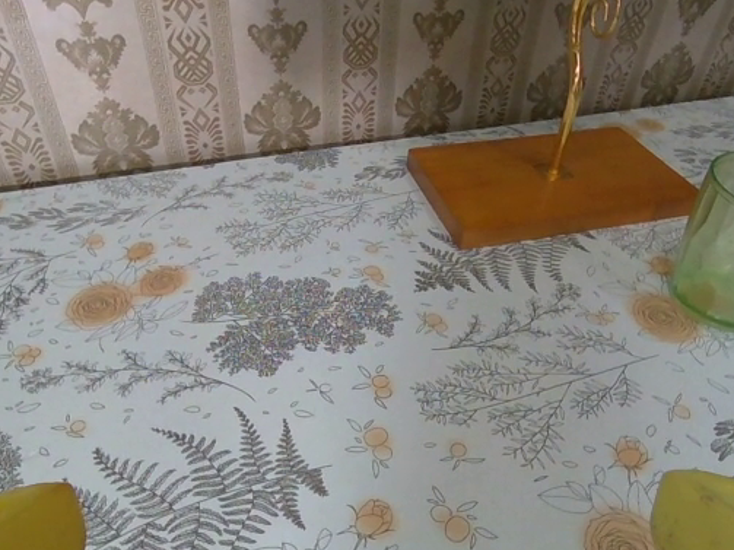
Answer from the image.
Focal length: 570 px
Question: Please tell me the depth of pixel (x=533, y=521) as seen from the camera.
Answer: 0.266 meters or so.

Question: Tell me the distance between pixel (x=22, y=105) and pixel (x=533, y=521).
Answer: Best guess: 0.458 meters.

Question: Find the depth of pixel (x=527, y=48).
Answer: 0.551 meters.

